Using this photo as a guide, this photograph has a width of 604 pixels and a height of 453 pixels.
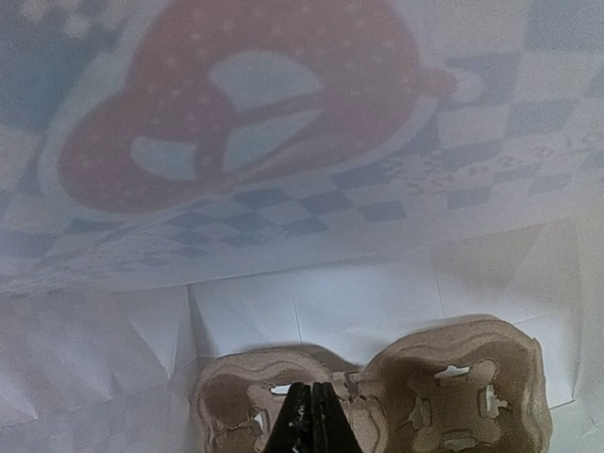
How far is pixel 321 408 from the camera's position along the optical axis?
0.244 feet

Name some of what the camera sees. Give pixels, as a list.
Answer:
- cardboard cup carrier (453, 377)
